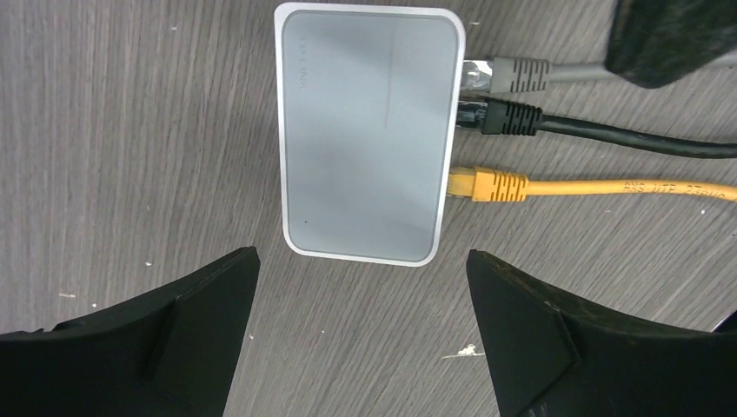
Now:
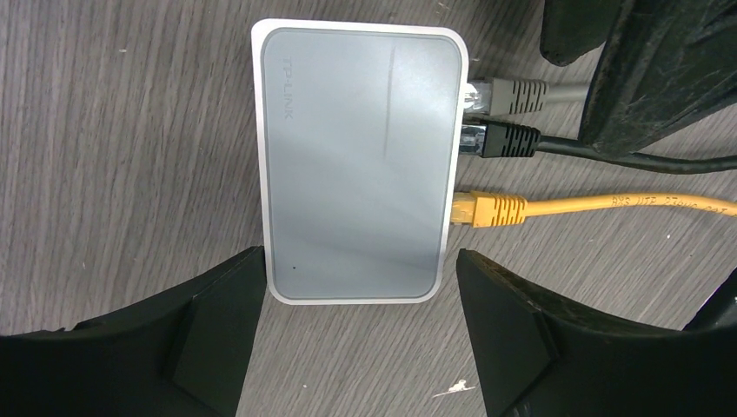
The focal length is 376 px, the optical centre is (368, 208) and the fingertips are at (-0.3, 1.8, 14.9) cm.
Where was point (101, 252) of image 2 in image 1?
[160, 197]
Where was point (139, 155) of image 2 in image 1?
[186, 116]
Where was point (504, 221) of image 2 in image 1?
[504, 197]
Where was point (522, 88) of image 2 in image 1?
[524, 67]
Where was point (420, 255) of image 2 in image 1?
[419, 223]
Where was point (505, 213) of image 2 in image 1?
[505, 189]
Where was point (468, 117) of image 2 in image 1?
[469, 95]
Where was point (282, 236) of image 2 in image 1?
[296, 195]
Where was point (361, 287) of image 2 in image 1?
[367, 247]
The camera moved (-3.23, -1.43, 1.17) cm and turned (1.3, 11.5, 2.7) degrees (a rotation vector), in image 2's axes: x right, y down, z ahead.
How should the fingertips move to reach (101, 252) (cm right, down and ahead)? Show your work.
In image 1: (160, 197)
Lens distortion: small
Without the rotation = (160, 197) rotated by (-1.3, -11.5, -2.7) degrees = (47, 218)
Parallax in x = 47 - 101 = -54 px
Pixels from centre = 47 - 368 = -321 px
Depth = (focal length * move right - pixels from centre * move ahead) / parallax = (376 * (-3.23) - (-321) * 1.17) / (-54) = (-1214.48 - (-375.57)) / (-54) = -838.91 / (-54) = 15.5 cm
Right of the camera: about -11.2 cm
Down from the camera: about 1.8 cm
From the fingertips = (right, down, depth) - fingertips = (-11.2, 1.8, 15.5) - (-0.3, 1.8, 14.9) = (-10.9, 0.0, 0.6) cm
Between the fingers? no
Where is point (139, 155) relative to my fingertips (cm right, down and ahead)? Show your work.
In image 1: (186, 116)
Lens distortion: small
Without the rotation = (186, 116) rotated by (-1.3, -11.5, -2.7) degrees = (78, 125)
Parallax in x = 78 - 139 = -61 px
Pixels from centre = 78 - 368 = -290 px
Depth = (focal length * move right - pixels from centre * move ahead) / parallax = (376 * (-3.23) - (-290) * 1.17) / (-61) = (-1214.48 - (-339.3)) / (-61) = -875.18 / (-61) = 14.3 cm
Right of the camera = (x - centre x) * depth / focal length = (139 - 368) * 14.3 / 376 = -8.7 cm
Down from the camera = (y - centre y) * depth / focal length = (155 - 208) * 14.3 / 376 = -2.0 cm
From the fingertips = (right, down, depth) - fingertips = (-8.7, -2.0, 14.3) - (-0.3, 1.8, 14.9) = (-8.4, -3.8, -0.6) cm
Between the fingers? no
